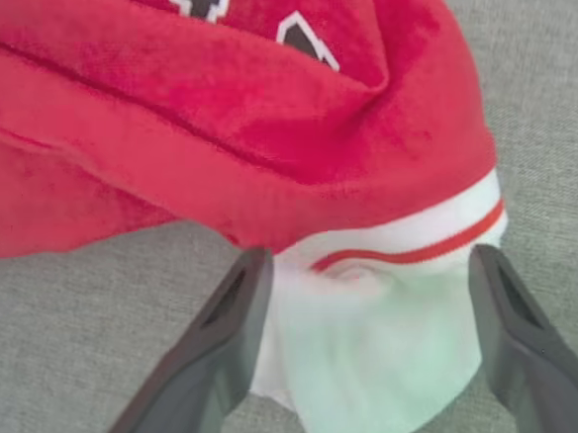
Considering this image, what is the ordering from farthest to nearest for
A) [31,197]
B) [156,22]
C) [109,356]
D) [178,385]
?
[109,356] → [31,197] → [156,22] → [178,385]

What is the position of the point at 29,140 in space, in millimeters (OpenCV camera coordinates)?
(-62, -19, 126)

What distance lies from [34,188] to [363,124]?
0.095m

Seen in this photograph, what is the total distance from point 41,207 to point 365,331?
0.097m

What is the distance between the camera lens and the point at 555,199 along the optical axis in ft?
0.496

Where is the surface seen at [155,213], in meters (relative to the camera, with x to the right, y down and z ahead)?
(-0.038, -0.001, 0.150)

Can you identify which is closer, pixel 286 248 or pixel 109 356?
pixel 286 248

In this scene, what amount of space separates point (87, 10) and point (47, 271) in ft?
0.333

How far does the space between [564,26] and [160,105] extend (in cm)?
13.6

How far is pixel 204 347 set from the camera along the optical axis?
0.274ft

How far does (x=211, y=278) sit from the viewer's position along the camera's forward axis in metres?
0.171

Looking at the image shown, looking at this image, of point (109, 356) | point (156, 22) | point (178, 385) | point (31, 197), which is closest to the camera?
point (178, 385)

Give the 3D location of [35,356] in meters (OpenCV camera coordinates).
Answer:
(-0.085, 0.047, 0.183)

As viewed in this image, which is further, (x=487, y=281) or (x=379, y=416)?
(x=379, y=416)

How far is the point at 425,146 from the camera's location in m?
0.107

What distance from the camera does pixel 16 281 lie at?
7.28 inches

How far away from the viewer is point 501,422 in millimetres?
151

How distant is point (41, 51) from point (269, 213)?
68 mm

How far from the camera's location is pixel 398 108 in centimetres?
10.9

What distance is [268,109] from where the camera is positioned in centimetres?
11.6

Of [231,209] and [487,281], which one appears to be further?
[231,209]

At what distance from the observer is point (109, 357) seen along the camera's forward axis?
0.177 m

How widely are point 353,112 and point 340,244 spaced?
0.032 metres
